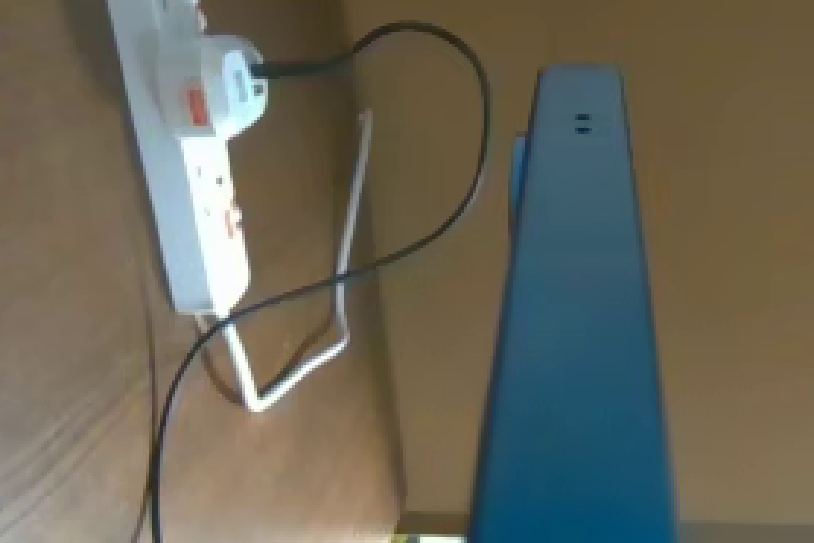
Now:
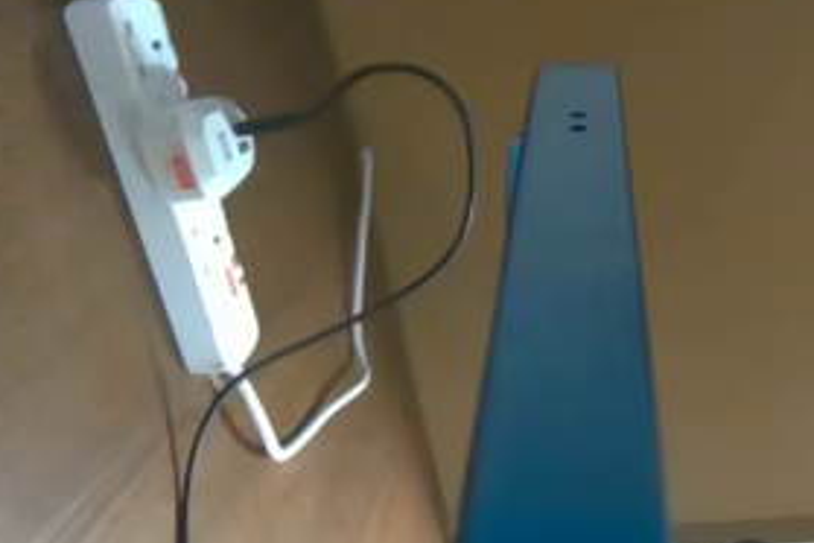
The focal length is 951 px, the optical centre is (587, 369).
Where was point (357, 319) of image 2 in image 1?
[341, 279]
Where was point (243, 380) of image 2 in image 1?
[228, 326]
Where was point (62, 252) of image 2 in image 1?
[67, 172]
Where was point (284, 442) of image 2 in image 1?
[261, 393]
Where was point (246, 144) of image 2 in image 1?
[261, 87]
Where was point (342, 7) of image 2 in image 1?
out of view
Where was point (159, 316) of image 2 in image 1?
[153, 250]
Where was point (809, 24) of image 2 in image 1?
out of view
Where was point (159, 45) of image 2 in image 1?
out of view
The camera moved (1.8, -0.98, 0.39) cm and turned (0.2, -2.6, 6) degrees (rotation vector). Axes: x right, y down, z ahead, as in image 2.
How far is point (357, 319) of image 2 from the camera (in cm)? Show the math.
Same point in image 1: (341, 279)
Lens distortion: small
Without the rotation = (341, 279) rotated by (-0.2, 2.6, -6) degrees = (379, 307)
Parallax in x = 379 − 357 = 22 px
Pixels from centre = 379 − 587 = -208 px
Depth = (focal length × move right − pixels from centre × move ahead) / parallax = (951 × 1.8 − (-208) × 0.39) / 22 = (1711.8 − (-81.12)) / 22 = 1792.92 / 22 = 81.5 cm
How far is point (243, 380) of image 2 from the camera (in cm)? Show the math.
Same point in image 1: (228, 326)
Lens distortion: small
Without the rotation = (228, 326) rotated by (-0.2, 2.6, -6) degrees = (274, 365)
Parallax in x = 274 − 243 = 31 px
Pixels from centre = 274 − 587 = -313 px
Depth = (focal length × move right − pixels from centre × move ahead) / parallax = (951 × 1.8 − (-313) × 0.39) / 31 = (1711.8 − (-122.07)) / 31 = 1833.87 / 31 = 59.2 cm
